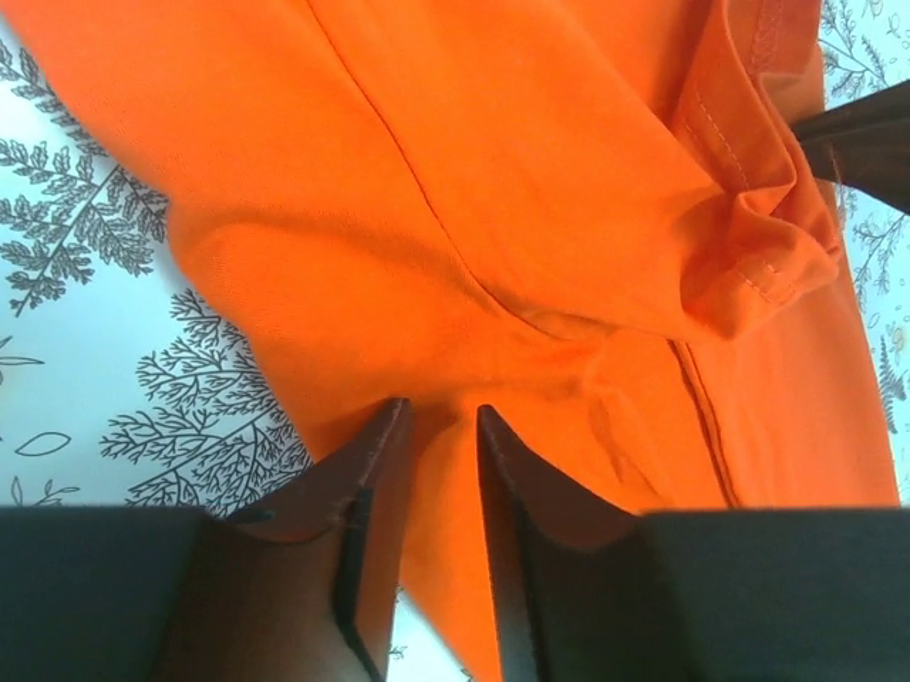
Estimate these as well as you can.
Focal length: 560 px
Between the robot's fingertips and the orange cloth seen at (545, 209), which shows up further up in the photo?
the orange cloth seen at (545, 209)
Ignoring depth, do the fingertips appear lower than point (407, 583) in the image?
no
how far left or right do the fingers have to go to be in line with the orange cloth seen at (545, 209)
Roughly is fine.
right: 3 cm
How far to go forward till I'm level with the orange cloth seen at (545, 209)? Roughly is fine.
4 cm
